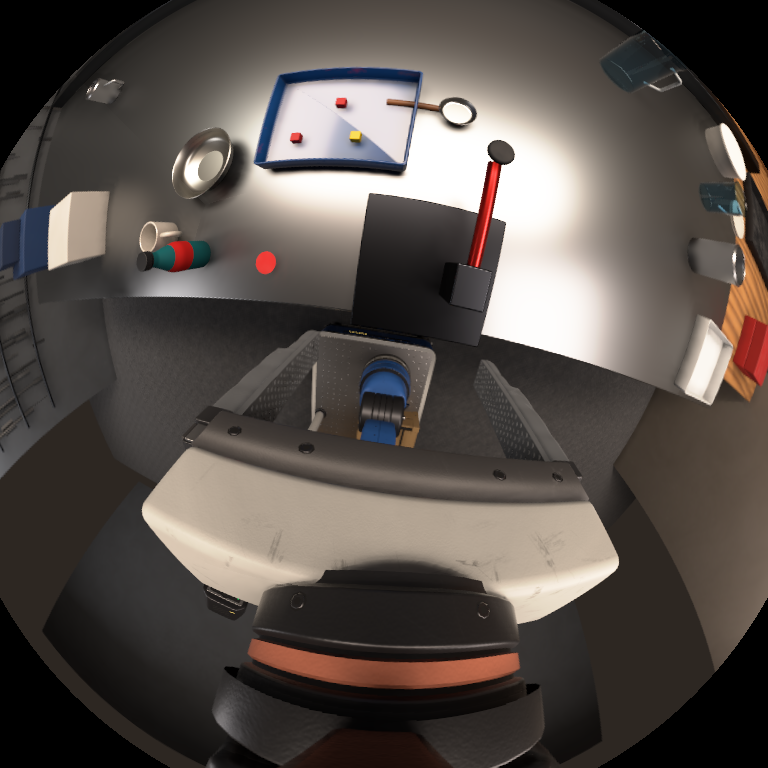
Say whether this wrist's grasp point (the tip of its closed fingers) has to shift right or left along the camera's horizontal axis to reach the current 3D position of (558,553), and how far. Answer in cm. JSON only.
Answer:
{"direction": "right", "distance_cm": 3.1}

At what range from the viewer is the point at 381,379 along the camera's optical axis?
0.945m

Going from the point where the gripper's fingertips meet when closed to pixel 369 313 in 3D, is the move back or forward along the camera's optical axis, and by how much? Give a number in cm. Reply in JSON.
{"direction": "forward", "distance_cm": 24.9}

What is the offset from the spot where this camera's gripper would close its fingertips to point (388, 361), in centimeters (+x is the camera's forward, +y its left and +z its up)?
(83.0, -0.5, 6.8)

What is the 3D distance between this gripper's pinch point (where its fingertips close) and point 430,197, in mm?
345

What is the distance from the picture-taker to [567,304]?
42.6 cm

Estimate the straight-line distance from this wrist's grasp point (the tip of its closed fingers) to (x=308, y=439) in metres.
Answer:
0.141

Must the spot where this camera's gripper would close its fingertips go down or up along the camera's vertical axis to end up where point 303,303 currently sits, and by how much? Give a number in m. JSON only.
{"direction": "up", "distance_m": 0.132}

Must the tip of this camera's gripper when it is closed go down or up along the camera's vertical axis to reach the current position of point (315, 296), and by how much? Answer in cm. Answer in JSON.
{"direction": "up", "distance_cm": 14.2}

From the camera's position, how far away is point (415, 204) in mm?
365

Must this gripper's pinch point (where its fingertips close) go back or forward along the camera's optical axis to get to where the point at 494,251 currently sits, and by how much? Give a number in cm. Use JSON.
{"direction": "forward", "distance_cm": 18.2}

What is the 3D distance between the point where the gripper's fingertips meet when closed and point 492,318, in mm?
330

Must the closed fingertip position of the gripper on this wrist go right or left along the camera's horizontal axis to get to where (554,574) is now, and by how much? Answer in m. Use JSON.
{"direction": "right", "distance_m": 0.028}

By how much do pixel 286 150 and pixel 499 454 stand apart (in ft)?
6.265

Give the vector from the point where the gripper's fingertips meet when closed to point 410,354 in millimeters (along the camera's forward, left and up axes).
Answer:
(916, -101, 106)

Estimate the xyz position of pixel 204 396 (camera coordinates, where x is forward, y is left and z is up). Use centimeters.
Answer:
(163.6, 131.8, -9.2)

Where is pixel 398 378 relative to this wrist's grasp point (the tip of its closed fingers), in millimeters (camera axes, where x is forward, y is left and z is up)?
(762, -41, 0)

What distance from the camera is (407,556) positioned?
0.153 ft

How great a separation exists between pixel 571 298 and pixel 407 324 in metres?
0.344

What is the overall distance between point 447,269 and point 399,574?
408 millimetres
